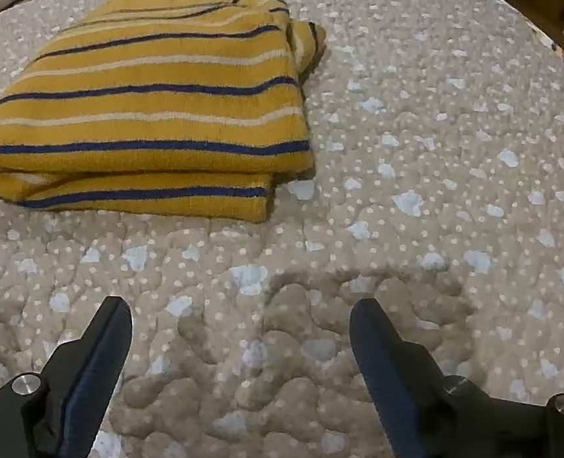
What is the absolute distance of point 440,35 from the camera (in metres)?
0.390

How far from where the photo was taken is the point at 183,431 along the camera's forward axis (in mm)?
156

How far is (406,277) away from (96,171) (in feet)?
0.598

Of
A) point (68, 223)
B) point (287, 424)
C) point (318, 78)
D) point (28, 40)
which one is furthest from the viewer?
point (28, 40)

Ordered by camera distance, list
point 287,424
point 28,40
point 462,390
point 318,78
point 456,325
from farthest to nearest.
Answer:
point 28,40 > point 318,78 > point 456,325 > point 287,424 > point 462,390

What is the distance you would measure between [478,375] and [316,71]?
0.885ft

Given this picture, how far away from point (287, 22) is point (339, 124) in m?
0.097

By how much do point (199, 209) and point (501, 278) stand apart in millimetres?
173

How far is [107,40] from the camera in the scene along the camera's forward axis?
0.245 m

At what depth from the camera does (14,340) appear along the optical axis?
172mm

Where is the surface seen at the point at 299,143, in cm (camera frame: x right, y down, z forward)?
(1.0, -4.6, 22.1)

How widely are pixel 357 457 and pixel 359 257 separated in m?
0.103

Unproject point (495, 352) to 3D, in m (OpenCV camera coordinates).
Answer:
(0.106, 0.062, 0.175)

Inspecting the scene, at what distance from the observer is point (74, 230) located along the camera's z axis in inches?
8.69

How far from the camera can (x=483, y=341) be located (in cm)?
17.9

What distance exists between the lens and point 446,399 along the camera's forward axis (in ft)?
0.249

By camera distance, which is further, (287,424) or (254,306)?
(254,306)

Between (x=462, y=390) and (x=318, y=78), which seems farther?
(x=318, y=78)

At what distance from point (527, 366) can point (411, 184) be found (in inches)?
5.11

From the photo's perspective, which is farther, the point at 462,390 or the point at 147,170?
the point at 147,170

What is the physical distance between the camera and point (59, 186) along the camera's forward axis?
0.737 ft

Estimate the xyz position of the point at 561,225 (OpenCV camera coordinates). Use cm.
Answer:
(18.5, 0.2, 22.2)

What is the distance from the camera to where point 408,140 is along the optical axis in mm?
271
